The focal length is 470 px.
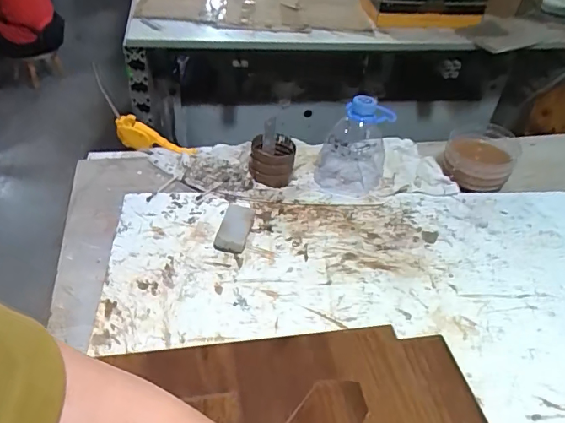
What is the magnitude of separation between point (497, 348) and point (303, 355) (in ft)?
0.87

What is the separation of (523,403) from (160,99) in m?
1.36

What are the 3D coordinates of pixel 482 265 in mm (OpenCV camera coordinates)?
(252, 68, 597)

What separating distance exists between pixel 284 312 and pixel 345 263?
10.9cm

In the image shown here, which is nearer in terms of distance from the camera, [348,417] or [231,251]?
[348,417]

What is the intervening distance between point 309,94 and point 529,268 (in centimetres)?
130.6

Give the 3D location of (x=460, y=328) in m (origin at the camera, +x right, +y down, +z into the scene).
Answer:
(0.197, 0.130, 0.525)

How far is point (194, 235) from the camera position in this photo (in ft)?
1.97

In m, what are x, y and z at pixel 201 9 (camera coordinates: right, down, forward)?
(-0.257, -0.634, 1.494)

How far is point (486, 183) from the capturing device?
2.302 feet

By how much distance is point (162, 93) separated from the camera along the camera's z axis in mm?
1500

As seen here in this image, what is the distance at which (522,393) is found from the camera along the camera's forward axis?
46.5cm

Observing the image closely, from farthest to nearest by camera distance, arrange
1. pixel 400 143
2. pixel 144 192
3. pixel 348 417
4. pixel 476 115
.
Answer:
pixel 476 115
pixel 400 143
pixel 144 192
pixel 348 417

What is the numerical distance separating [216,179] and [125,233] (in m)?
0.17

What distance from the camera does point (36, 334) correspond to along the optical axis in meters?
0.21

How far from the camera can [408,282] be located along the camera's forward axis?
565mm

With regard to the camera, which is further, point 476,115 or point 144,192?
point 476,115

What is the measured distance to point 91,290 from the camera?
526 mm

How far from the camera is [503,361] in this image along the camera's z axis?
1.613 feet

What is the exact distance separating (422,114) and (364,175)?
1.25 metres

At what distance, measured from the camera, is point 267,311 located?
0.52 m

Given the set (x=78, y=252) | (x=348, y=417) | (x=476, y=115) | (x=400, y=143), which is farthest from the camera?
(x=476, y=115)
